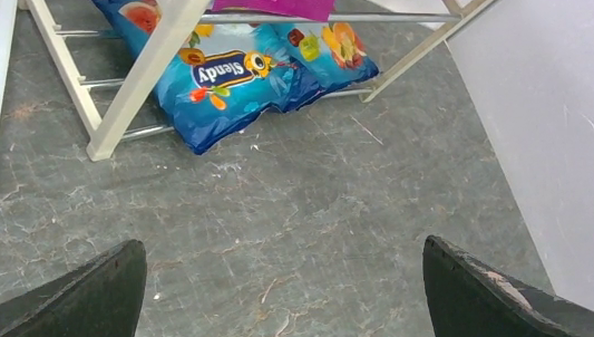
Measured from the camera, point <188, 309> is 424 mm away.
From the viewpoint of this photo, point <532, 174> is 933 mm away.
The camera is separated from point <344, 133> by 688 mm.
